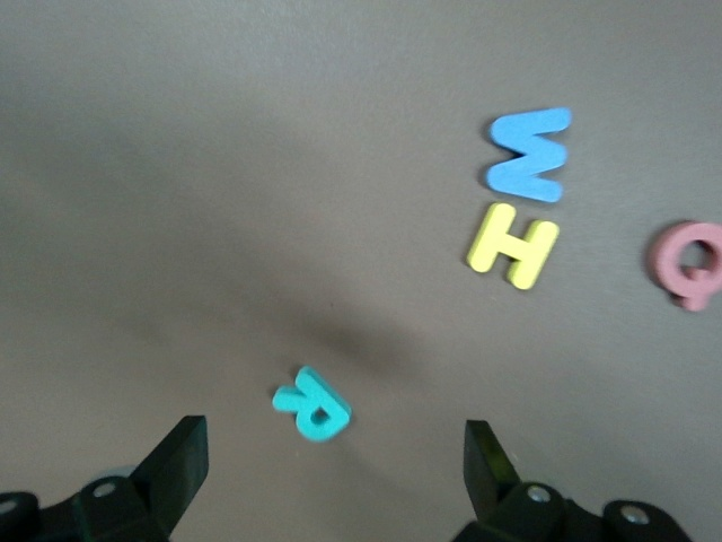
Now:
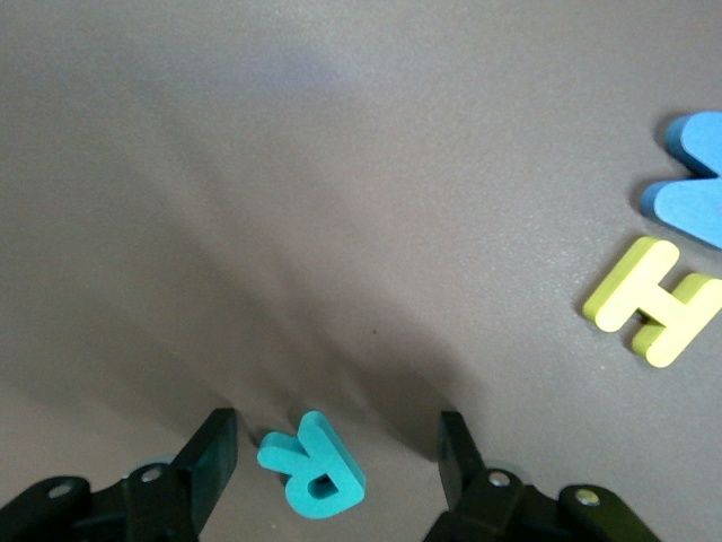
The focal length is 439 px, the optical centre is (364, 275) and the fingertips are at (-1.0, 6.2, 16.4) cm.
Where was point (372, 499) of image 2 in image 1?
[357, 419]
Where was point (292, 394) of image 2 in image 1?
[288, 357]
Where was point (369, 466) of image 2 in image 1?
[351, 396]
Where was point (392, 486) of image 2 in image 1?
[370, 408]
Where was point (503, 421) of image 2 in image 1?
[439, 351]
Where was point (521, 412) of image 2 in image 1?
[449, 342]
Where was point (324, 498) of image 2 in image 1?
[323, 425]
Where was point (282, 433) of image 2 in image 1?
[286, 384]
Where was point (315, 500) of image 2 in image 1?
[317, 427]
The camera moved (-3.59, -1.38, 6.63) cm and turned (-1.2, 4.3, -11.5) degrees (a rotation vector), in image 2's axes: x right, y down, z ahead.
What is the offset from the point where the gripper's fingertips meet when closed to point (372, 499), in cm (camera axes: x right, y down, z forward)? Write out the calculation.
Same point in image 1: (357, 419)
Lens distortion: small
Corrected for the turn = (357, 419) rotated by (1.2, -4.3, 11.5) degrees = (297, 402)
Parallax in y = 402 - 499 = -97 px
Pixels from centre = 402 - 275 = 127 px
Depth = (focal length · move down - pixels from centre · move ahead) / parallax = (439 · (-1.38) - 127 · 6.63) / (-97) = (-605.82 - 842.01) / (-97) = -1447.83 / (-97) = 14.9 cm
Right of the camera = (x - centre x) · depth / focal length = (372 - 364) · 14.9 / 439 = 0.3 cm
Down from the camera = (y - centre y) · depth / focal length = (499 - 275) · 14.9 / 439 = 7.6 cm
From the fingertips = (right, down, depth) - fingertips = (0.3, 7.6, 14.9) - (-1.0, 6.2, 16.4) = (1.3, 1.4, -1.5) cm
Between the fingers? maybe
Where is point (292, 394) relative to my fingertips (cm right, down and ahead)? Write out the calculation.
Same point in image 1: (288, 357)
Lens distortion: small
Corrected for the turn = (288, 357) rotated by (1.2, -4.3, 11.5) degrees = (240, 329)
Parallax in y = 329 - 394 = -65 px
Pixels from centre = 329 - 275 = 54 px
Depth = (focal length · move down - pixels from centre · move ahead) / parallax = (439 · (-1.38) - 54 · 6.63) / (-65) = (-605.82 - 358.02) / (-65) = -963.84 / (-65) = 14.8 cm
Right of the camera = (x - centre x) · depth / focal length = (292 - 364) · 14.8 / 439 = -2.4 cm
Down from the camera = (y - centre y) · depth / focal length = (394 - 275) · 14.8 / 439 = 4.0 cm
From the fingertips = (right, down, depth) - fingertips = (-2.4, 4.0, 14.8) - (-1.0, 6.2, 16.4) = (-1.4, -2.2, -1.6) cm
Between the fingers? no
